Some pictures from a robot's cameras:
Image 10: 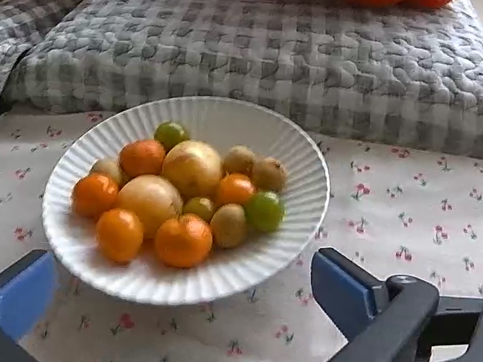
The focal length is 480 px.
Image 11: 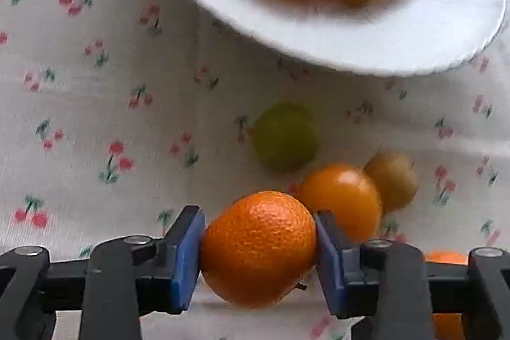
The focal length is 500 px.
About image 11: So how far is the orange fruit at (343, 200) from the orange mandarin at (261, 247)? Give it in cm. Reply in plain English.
I'd say 6.7 centimetres.
